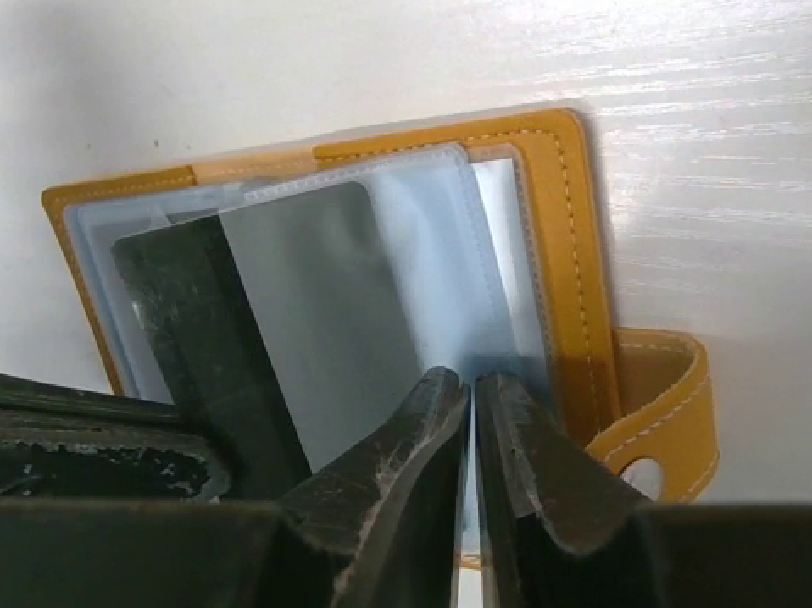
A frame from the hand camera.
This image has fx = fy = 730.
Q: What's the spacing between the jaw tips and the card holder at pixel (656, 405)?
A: Measured at the fingertips, my distance to the card holder at pixel (656, 405) is 4.2 centimeters.
